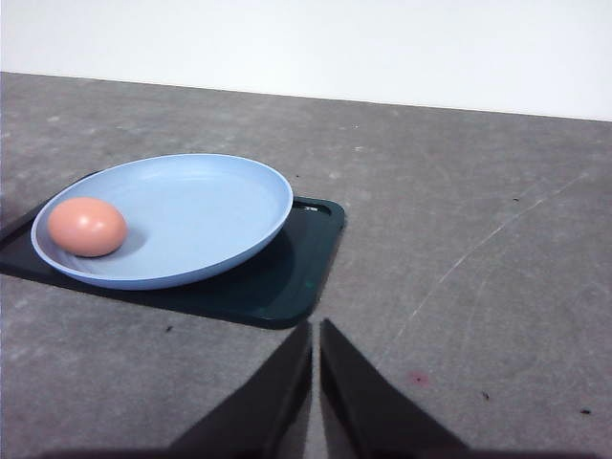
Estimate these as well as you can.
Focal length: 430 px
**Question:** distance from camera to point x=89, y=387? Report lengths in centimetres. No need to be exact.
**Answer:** 24 cm

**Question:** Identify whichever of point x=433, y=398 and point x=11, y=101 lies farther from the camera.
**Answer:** point x=11, y=101

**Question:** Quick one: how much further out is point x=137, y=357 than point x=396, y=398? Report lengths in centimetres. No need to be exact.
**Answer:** 18 cm

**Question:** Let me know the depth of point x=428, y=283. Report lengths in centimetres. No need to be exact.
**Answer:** 33 cm

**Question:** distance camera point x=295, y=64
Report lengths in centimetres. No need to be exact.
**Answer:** 71 cm

